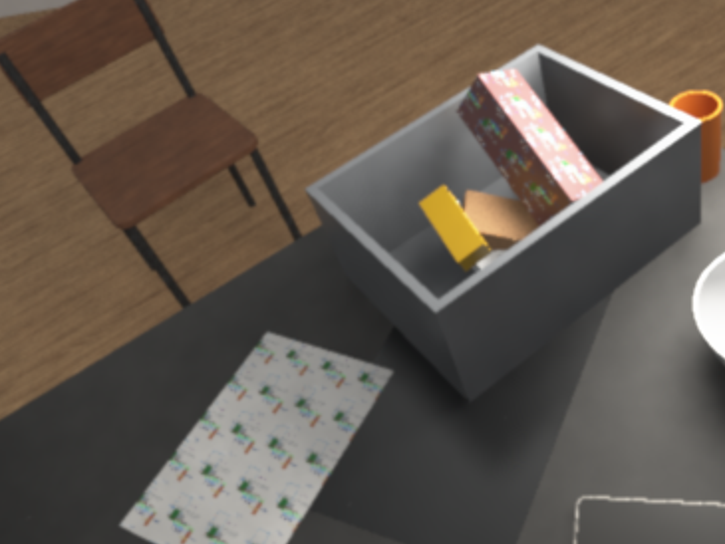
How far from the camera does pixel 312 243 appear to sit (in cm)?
121.1

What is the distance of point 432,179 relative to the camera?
1.107m

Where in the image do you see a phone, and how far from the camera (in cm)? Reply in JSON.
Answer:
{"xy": [658, 539], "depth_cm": 73.8}

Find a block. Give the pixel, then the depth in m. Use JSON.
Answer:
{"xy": [455, 229], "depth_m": 0.934}

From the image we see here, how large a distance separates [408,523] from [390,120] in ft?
7.200

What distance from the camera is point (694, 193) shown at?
95.1cm

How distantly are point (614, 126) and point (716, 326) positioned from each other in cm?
31.7

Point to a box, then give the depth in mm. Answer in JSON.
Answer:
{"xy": [527, 143], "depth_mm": 928}

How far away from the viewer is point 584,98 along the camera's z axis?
104.6 cm

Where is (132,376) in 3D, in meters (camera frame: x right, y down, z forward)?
(-0.313, 0.142, 1.134)

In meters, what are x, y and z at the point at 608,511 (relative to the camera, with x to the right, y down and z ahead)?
(0.250, 0.243, 0.773)

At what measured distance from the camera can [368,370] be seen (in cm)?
100.7

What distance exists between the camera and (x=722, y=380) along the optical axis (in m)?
0.835

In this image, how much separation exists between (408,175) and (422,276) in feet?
0.467

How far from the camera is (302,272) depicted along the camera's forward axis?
3.845 ft

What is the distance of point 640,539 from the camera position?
0.744 meters
